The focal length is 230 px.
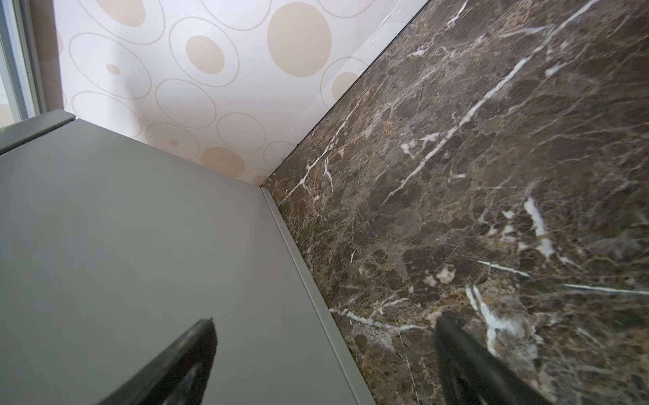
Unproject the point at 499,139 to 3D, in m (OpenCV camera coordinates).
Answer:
(0.146, -0.048, 0.189)

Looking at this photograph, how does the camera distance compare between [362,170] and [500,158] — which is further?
[362,170]

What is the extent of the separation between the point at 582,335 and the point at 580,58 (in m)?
0.176

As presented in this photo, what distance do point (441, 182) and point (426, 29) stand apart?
20.5cm

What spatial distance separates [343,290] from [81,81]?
1.793 feet

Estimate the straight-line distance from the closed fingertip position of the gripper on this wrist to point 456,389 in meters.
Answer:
0.051

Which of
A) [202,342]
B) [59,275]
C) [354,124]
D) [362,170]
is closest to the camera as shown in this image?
[202,342]

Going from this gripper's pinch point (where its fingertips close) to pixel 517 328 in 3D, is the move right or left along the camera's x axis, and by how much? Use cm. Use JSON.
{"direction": "right", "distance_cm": 12.8}

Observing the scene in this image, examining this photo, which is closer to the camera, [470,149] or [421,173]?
[470,149]

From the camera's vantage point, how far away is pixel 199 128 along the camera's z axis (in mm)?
490

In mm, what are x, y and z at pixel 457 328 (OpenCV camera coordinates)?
(48, 43, 82)

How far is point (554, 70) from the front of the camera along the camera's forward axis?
0.570 ft

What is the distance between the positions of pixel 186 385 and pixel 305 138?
438 millimetres

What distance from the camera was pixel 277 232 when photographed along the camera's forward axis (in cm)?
41.2

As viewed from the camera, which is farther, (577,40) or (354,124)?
(354,124)

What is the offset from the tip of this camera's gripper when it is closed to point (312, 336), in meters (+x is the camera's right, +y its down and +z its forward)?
(-0.013, 0.103, 0.179)

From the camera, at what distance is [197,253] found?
27.5 cm

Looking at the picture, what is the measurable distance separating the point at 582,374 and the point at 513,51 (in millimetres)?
227

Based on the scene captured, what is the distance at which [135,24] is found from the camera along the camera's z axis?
0.336 meters

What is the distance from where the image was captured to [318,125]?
1.464 feet

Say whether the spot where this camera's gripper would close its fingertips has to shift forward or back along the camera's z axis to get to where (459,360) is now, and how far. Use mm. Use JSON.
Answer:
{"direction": "back", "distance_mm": 19}

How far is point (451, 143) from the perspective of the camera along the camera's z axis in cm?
22.1

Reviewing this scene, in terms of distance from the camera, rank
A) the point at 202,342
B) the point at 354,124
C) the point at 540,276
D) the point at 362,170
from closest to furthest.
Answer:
the point at 202,342, the point at 540,276, the point at 362,170, the point at 354,124

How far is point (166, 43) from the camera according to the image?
1.182ft

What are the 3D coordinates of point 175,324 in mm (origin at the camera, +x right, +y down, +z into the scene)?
(-132, 103, 202)

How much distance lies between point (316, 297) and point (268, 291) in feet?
0.209

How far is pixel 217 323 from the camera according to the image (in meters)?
0.224
